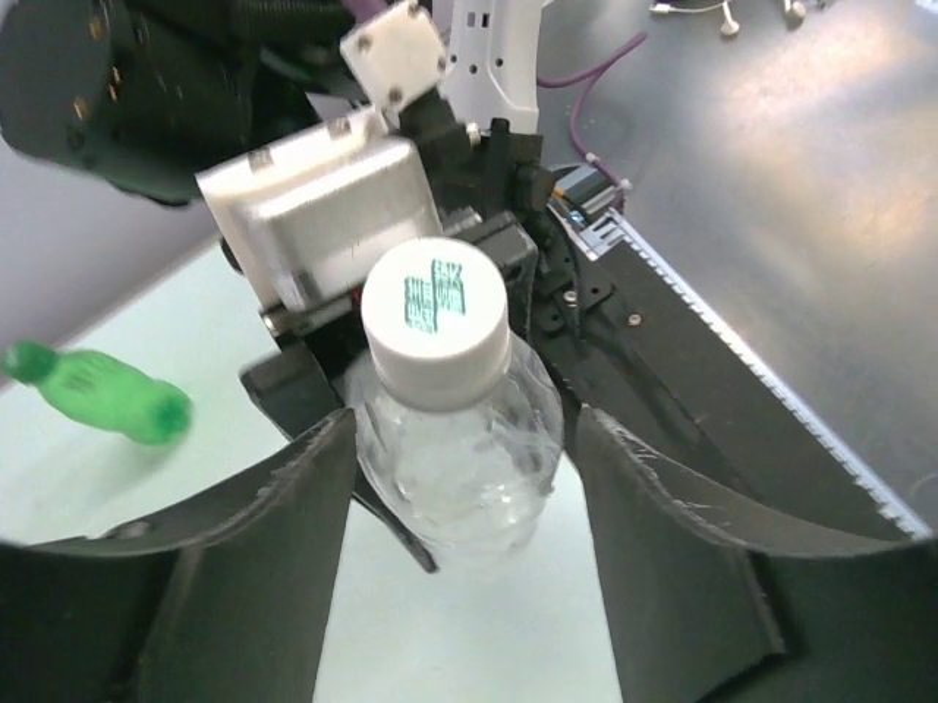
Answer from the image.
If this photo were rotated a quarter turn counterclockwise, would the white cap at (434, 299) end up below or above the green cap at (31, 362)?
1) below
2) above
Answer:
2
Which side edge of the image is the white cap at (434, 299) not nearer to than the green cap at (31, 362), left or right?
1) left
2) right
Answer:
1
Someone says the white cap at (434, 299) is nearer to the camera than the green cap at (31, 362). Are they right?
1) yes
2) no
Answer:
1
